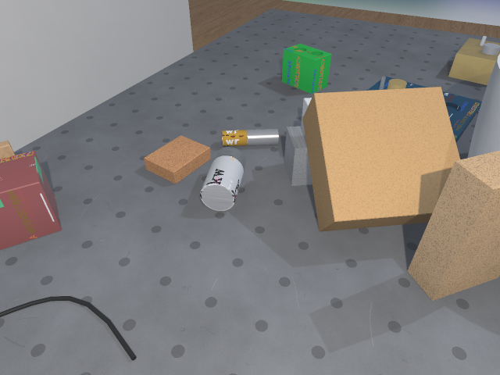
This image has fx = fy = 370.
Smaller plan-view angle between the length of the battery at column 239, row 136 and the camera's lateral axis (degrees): 4
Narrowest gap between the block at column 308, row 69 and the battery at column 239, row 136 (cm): 13.8
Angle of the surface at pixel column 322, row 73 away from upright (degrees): 0
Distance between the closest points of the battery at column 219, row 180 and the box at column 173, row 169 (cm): 1.9
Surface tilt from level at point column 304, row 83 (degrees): 90
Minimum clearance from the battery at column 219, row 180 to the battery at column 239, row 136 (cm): 4.3
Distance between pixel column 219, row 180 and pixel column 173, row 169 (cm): 6.6
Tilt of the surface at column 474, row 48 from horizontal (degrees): 0
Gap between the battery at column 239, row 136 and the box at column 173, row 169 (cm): 2.3
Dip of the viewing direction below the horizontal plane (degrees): 39
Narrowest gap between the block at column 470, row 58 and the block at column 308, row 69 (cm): 20.5
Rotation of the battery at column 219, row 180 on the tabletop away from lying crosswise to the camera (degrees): 81
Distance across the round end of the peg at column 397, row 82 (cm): 2.0
